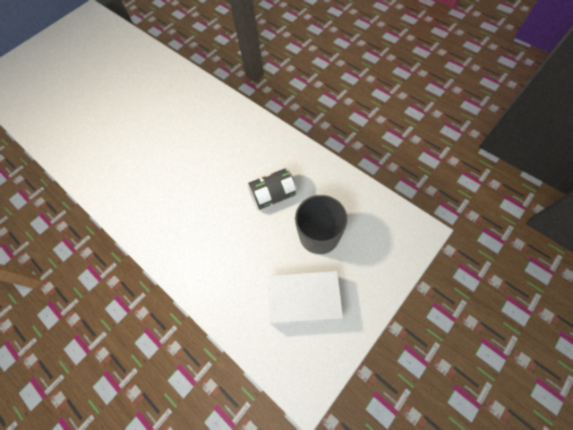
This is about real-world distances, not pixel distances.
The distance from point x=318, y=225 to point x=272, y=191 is 5.5in.
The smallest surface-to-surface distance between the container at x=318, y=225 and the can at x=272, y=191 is 2.2in.
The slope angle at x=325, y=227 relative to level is 0 degrees.
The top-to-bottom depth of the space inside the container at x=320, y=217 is 3.9in.
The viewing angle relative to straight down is 24 degrees.
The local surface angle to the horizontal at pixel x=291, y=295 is 0 degrees.
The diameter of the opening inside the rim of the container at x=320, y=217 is 4.1in.
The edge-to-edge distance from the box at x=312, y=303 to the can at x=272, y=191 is 6.7in.
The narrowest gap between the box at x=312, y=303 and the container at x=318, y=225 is 2.0in.
